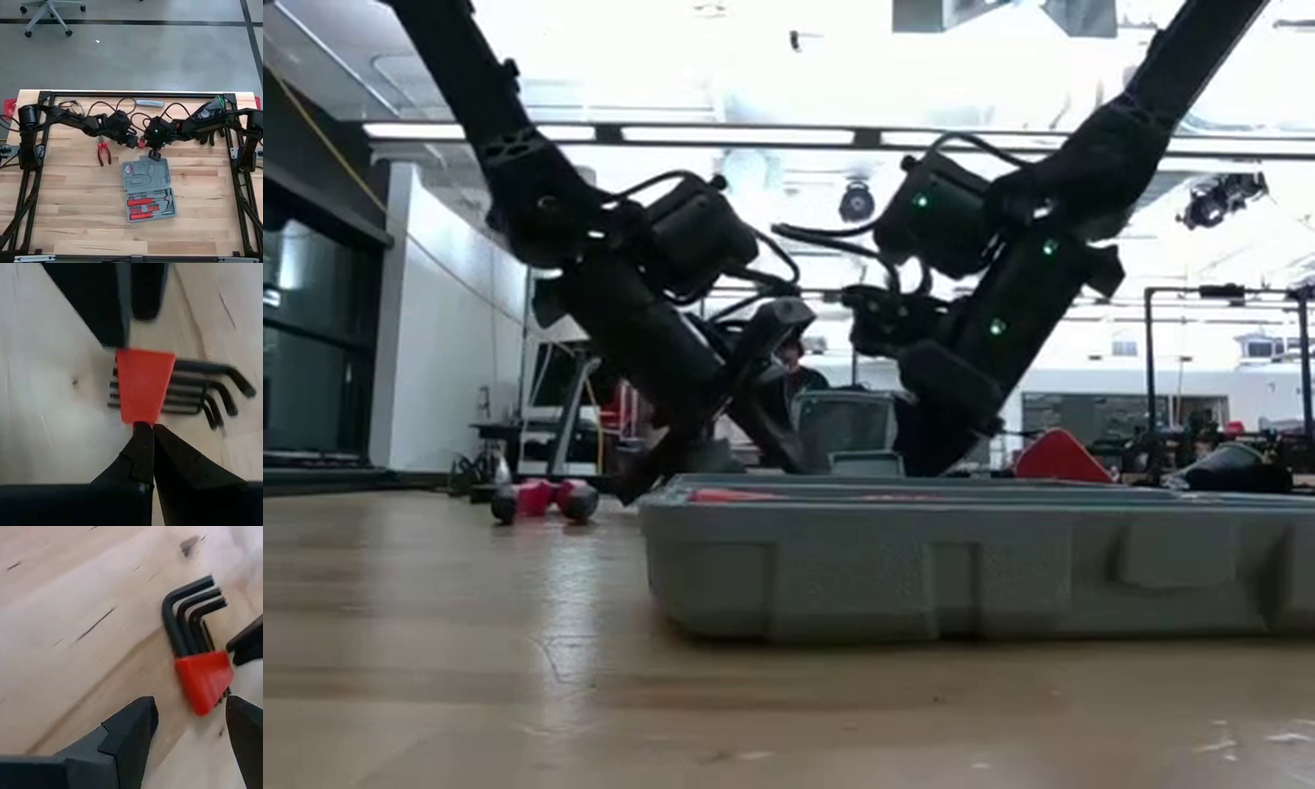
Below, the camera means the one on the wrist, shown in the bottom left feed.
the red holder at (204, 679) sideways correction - 9 mm to the right
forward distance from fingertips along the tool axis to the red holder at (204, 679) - 14 mm
